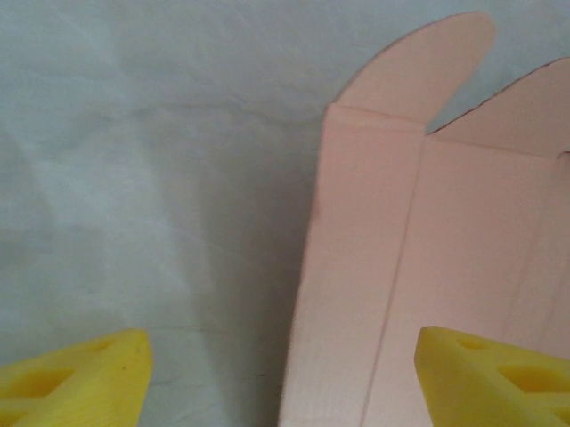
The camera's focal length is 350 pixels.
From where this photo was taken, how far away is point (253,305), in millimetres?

Roughly 130 mm from the viewpoint.

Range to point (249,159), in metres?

Point (249,159) sits about 0.136 m away.

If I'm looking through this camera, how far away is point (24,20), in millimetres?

Looks like 100 mm.

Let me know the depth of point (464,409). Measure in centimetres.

Approximately 7.1 cm.

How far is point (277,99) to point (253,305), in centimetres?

About 8.5 cm apart.

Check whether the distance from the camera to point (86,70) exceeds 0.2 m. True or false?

False.

